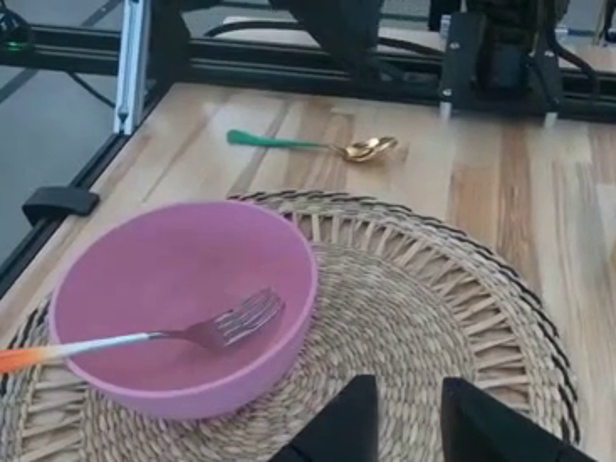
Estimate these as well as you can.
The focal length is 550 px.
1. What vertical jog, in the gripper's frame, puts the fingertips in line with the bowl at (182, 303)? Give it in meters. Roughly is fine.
0.07 meters down.
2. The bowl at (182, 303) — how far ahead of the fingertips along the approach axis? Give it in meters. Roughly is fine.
0.25 meters.
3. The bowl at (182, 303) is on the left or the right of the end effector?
Left.
